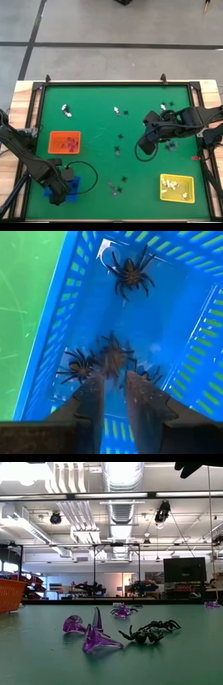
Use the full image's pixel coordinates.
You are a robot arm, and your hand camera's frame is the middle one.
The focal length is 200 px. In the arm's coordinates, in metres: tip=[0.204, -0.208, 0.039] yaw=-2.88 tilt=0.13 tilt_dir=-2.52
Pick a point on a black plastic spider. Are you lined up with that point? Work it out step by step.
Black plastic spider: at (112, 355)
Spot straight below the gripper: (104, 355)
Offset right in the picture: about 0.006 m
Offset up in the picture: about -0.001 m
Picture right, in the arm's axes = (cos(yaw), sin(yaw)) = (cos(-2.88), sin(-2.88)) = (-0.966, -0.259)
Picture up, in the arm's axes = (-sin(yaw), cos(yaw)) = (0.259, -0.966)
Move = offset right * picture right + offset up * picture up = 0.006 * (-0.966, -0.259) + (-0.001) * (0.259, -0.966) = (-0.006, -0.001) m
Goal = tip + move = (0.204, -0.208) + (-0.006, -0.001) = (0.198, -0.209) m
Length of the move = sqrt((-0.006)^2 + (-0.001)^2) = 0.006 m
Lined up (within 0.02 m)? 0.006 < 0.02, so yes
